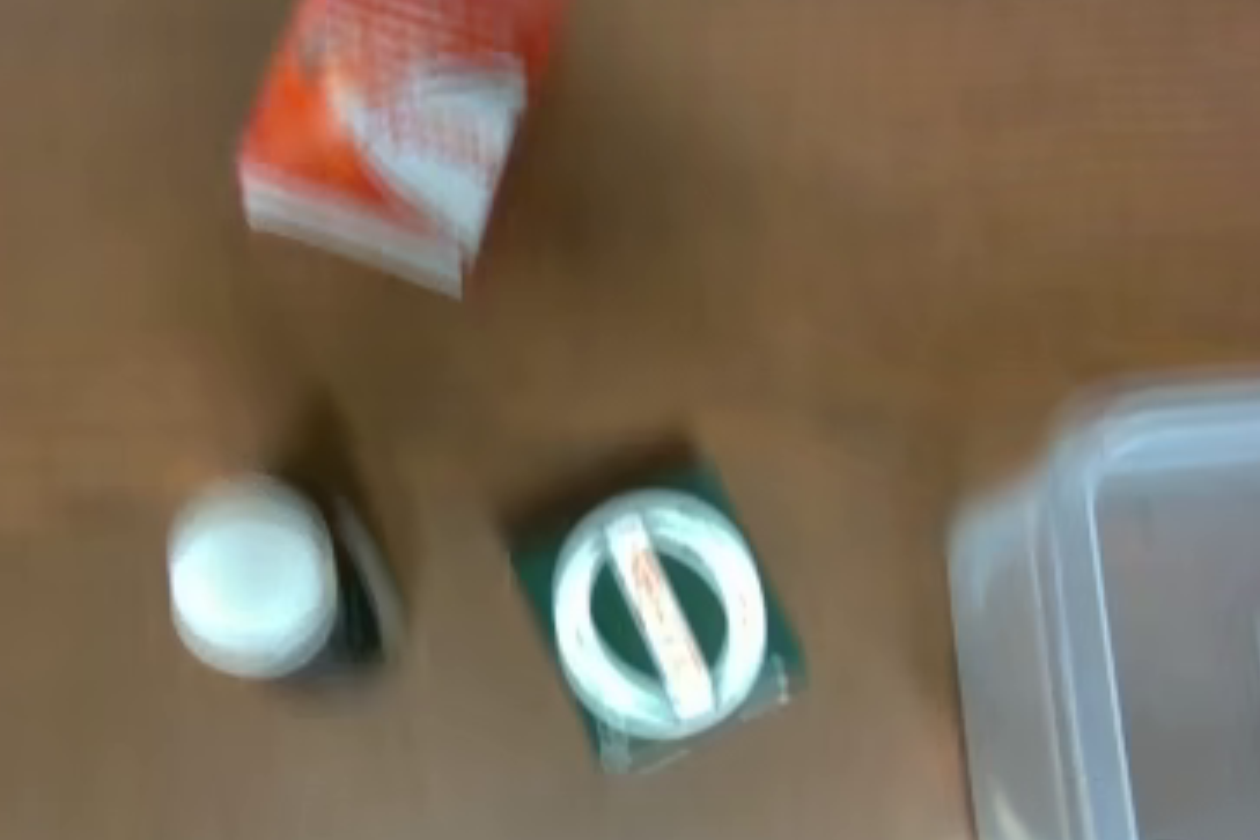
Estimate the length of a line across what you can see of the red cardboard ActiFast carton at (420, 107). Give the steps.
True size ≈ 7.0 cm
Endpoints: (277, 55), (512, 141)
Size in the image = √((512 - 277)² + (141 - 55)²) = 250 px
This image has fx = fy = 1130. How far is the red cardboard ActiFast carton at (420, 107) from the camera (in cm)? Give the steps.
Depth = focal length · true size / size in the image = 1130 · 7.0 / 250 = 31.6 cm
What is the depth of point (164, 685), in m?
0.321
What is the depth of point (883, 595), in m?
0.329
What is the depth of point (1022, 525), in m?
0.266
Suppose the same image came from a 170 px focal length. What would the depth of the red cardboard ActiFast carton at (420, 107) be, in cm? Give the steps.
Depth = focal length · true size / size in the image = 170 · 7.0 / 250 = 4.8 cm
